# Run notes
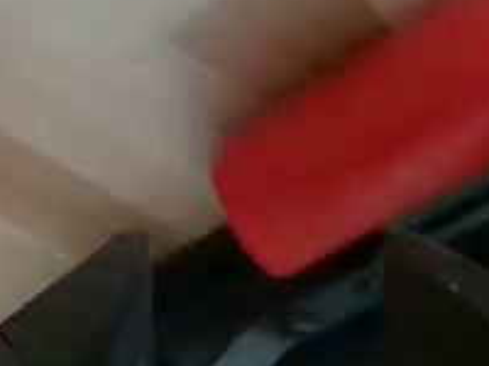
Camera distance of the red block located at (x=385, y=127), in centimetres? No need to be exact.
14
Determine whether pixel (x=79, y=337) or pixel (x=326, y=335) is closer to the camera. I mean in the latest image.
pixel (x=79, y=337)
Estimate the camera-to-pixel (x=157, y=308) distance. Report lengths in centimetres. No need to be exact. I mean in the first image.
19
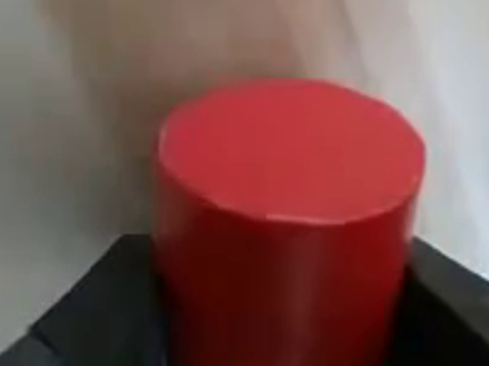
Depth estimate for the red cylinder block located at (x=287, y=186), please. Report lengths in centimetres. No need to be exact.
8
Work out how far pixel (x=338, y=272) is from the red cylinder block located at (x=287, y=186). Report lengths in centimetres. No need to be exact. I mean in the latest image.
1
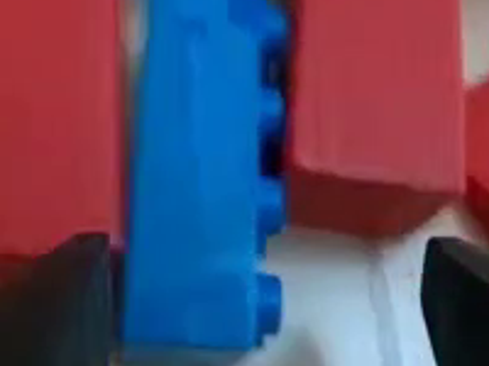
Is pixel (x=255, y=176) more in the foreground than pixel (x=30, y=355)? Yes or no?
no
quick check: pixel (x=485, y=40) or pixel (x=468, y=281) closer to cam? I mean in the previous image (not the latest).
pixel (x=468, y=281)
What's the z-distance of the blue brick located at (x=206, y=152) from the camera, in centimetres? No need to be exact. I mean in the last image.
12
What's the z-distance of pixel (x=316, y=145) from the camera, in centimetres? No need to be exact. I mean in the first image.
14
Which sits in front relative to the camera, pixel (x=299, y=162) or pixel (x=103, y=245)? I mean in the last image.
pixel (x=103, y=245)
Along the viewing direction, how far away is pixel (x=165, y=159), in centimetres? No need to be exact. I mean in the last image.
12
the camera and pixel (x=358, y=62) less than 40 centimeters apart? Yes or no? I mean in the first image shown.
yes
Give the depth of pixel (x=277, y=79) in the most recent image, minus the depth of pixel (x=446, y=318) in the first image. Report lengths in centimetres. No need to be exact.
5
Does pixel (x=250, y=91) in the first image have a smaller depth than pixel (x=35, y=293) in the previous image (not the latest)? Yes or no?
no
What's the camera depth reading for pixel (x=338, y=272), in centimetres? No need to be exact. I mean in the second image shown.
8
